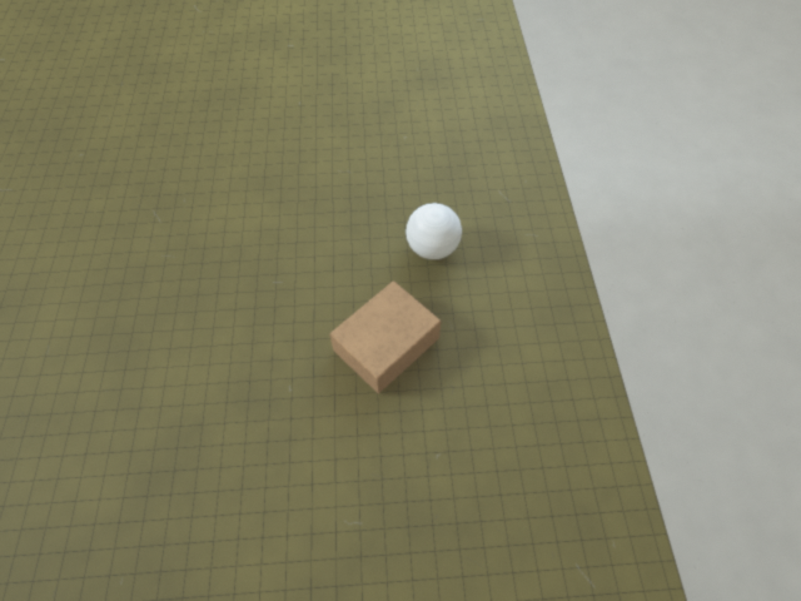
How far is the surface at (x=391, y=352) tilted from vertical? roughly 89 deg
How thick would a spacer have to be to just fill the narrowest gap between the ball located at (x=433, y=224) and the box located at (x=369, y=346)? roughly 3.6 centimetres
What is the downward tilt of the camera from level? roughly 59 deg
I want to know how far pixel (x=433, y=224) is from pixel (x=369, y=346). roughly 10.4 centimetres
